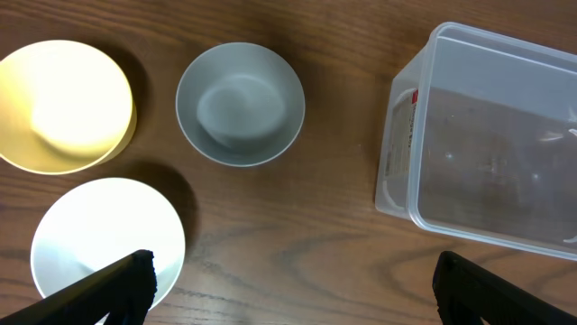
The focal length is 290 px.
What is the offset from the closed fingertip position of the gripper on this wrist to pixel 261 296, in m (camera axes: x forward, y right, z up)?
(0.205, -0.028, -0.103)

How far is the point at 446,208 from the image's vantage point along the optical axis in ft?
1.117

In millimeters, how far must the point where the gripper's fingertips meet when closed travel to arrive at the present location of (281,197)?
220

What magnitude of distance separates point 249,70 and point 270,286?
227 millimetres

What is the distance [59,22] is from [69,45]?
0.075 meters

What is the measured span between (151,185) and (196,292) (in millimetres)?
117

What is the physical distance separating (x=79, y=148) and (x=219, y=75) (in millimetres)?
158

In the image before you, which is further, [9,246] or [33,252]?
[9,246]

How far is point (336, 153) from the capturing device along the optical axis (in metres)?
0.330

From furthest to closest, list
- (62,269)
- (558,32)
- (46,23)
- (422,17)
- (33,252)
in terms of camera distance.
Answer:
1. (558,32)
2. (422,17)
3. (46,23)
4. (62,269)
5. (33,252)

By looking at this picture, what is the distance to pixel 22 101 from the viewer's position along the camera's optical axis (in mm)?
275

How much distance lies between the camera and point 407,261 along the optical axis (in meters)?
0.327

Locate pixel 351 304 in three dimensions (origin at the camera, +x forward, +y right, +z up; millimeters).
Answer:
(312, 65, -152)

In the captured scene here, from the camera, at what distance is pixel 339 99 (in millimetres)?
338

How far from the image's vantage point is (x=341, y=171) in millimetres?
328

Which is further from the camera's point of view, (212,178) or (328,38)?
(328,38)

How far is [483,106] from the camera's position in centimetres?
36.4

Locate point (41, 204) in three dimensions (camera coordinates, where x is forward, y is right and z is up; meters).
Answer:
(0.280, -0.241, -0.040)

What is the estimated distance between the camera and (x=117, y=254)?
0.931 ft

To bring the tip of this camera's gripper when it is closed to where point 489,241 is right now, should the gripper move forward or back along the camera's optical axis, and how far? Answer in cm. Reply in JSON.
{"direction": "forward", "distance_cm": 14.5}

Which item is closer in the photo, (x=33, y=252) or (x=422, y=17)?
(x=33, y=252)

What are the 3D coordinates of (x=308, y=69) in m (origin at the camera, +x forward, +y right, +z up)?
(0.337, 0.021, 0.107)

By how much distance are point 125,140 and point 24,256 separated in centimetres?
14.4

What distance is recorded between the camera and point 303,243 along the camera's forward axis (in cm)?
31.3

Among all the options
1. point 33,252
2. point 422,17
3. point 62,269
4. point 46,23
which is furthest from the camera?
point 422,17

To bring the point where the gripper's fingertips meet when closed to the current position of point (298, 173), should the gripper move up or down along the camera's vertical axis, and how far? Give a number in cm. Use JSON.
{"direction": "up", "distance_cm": 2.2}

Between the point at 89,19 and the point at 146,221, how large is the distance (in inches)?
8.77
